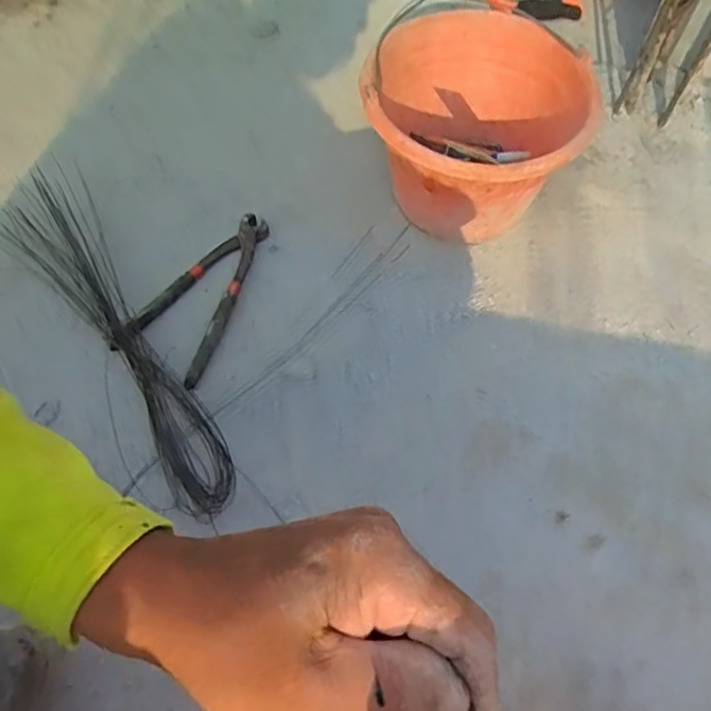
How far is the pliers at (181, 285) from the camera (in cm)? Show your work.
Edge pixels: (137, 331), (260, 217)
Real size across the line of sight ~ 18.6 cm
Apparent size = sqrt((260 - 137)**2 + (331 - 217)**2) = 168 px
Focal length ~ 660 px
Distance from the camera = focal length * real size / apparent size = 660 * 18.6 / 168 = 73.1 cm
